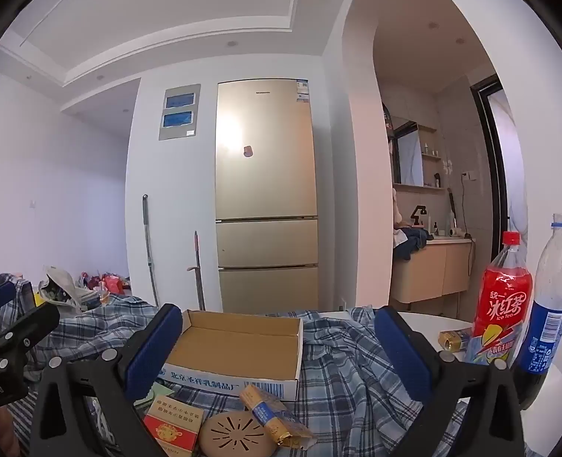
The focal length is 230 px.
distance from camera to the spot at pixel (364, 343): 1.0 ft
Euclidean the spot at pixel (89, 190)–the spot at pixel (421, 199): 12.9 ft
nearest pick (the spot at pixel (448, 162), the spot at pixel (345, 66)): the spot at pixel (345, 66)
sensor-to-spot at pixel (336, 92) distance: 4.7 ft
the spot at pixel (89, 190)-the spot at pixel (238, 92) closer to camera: the spot at pixel (238, 92)
